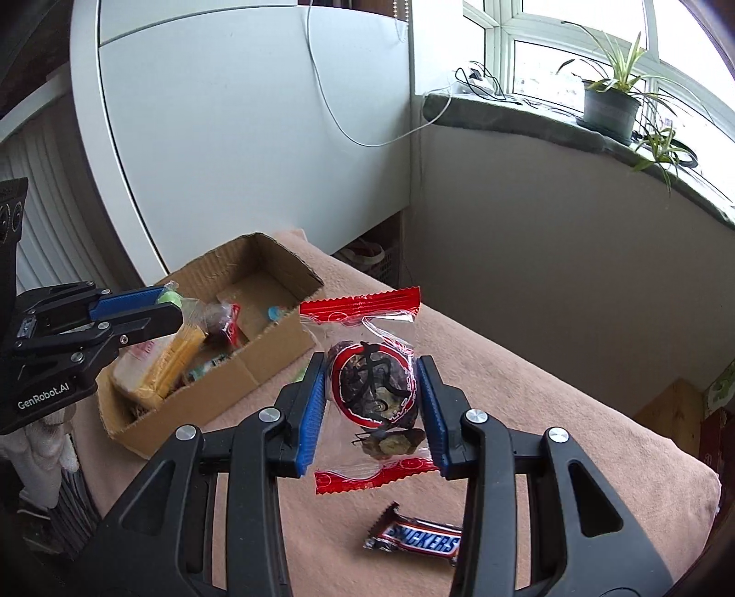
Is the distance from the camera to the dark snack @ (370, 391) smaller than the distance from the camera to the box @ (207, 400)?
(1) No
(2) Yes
(2) Yes
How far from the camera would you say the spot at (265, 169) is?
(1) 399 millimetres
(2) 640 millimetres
(1) 399 millimetres
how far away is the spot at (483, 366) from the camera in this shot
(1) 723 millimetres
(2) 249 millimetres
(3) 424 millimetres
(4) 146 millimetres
(2) 249 millimetres
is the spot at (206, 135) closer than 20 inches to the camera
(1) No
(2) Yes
(2) Yes
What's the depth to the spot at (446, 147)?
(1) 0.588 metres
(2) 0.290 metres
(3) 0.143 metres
(1) 0.588 metres
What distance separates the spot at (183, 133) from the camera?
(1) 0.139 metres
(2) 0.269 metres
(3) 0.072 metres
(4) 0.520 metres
(2) 0.269 metres
